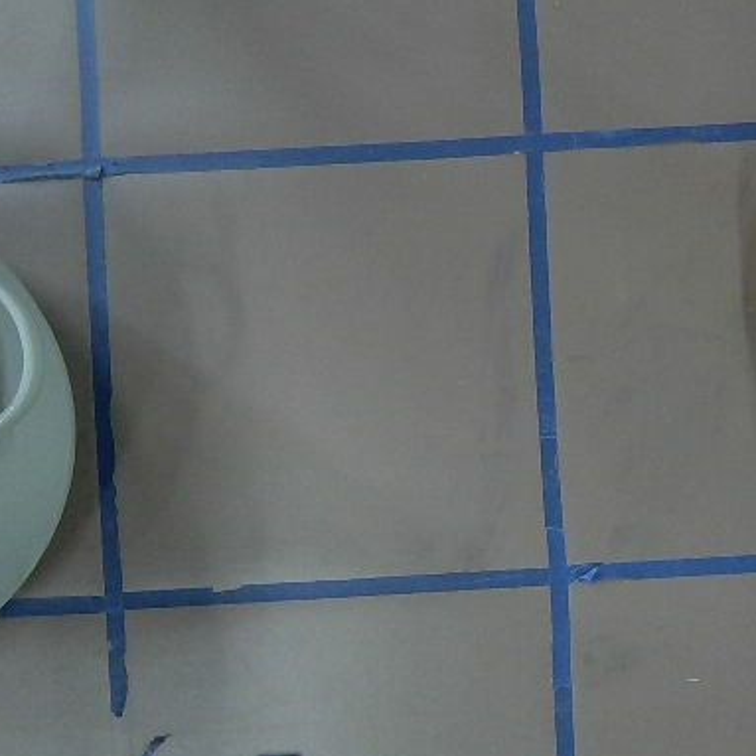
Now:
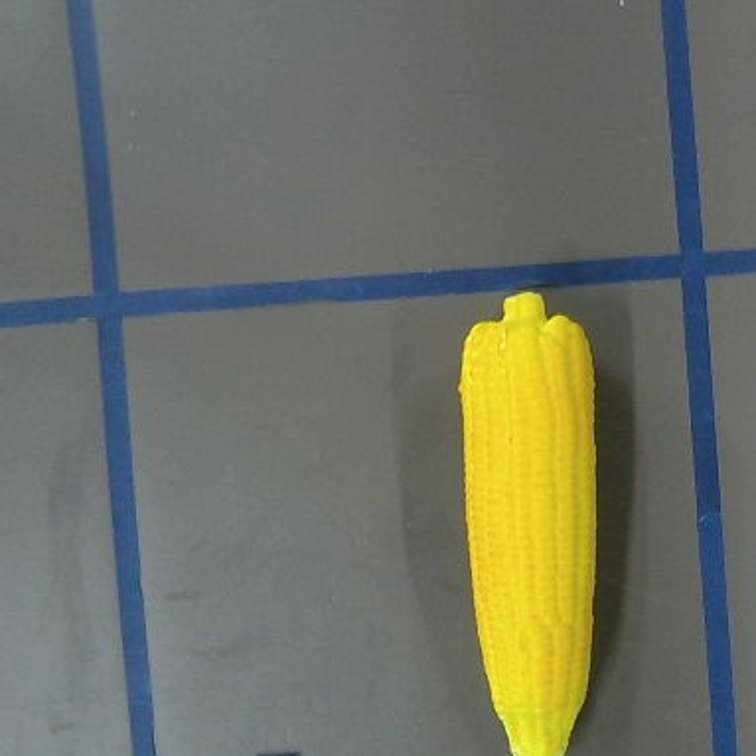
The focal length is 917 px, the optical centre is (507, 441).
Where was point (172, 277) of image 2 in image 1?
[582, 123]
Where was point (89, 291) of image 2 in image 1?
[521, 131]
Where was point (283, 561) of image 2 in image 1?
[656, 333]
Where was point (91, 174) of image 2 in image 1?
[526, 49]
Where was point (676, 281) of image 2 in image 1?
out of view
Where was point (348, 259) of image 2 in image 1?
[709, 112]
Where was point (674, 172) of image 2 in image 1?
out of view
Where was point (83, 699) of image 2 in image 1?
[506, 434]
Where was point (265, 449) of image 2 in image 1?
[645, 250]
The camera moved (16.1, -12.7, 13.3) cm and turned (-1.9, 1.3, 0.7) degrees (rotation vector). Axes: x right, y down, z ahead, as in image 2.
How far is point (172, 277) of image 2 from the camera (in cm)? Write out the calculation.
Match in image 1: (582, 123)
Lens distortion: small
Corrected for the turn = (582, 123) rotated by (1.9, -1.3, -0.7) degrees = (558, 88)
Shift in x = 558 - 172 = 386 px
Pixels from centre = 558 - 507 = 51 px
Depth = (focal length × move right - pixels from centre × move ahead) / shift = (917 × 16.1 - 51 × 13.3) / 386 = (14763.7 - 678.3) / 386 = 14085.4 / 386 = 36.5 cm
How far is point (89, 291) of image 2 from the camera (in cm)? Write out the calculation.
Match in image 1: (521, 131)
Lens distortion: small
Corrected for the turn = (521, 131) rotated by (1.9, -1.3, -0.7) degrees = (496, 97)
Shift in x = 496 - 89 = 407 px
Pixels from centre = 496 - 507 = -11 px
Depth = (focal length × move right - pixels from centre × move ahead) / shift = (917 × 16.1 - (-11) × 13.3) / 407 = (14763.7 - (-146.3)) / 407 = 14910 / 407 = 36.6 cm
